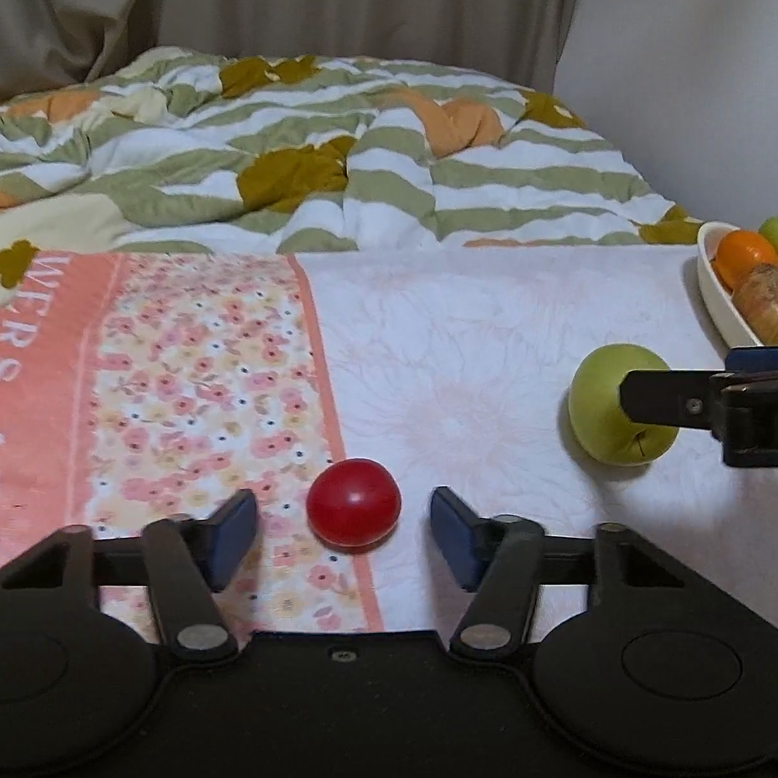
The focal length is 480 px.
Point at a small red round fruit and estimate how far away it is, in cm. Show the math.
Location: (353, 502)
Edges: (305, 505), (401, 505)
Size in the image = 401 − 305 = 96 px
Physical size ≈ 3.3 cm
Distance from the camera = focal length × physical size / size in the image = 480 × 3.3 / 96 = 16.5 cm
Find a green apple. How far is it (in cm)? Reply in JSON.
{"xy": [611, 404], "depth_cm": 17.3}
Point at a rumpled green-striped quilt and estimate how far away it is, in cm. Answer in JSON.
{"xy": [228, 155], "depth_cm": 63.3}
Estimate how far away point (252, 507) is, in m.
0.140
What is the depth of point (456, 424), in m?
0.207
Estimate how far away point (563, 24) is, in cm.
93.8
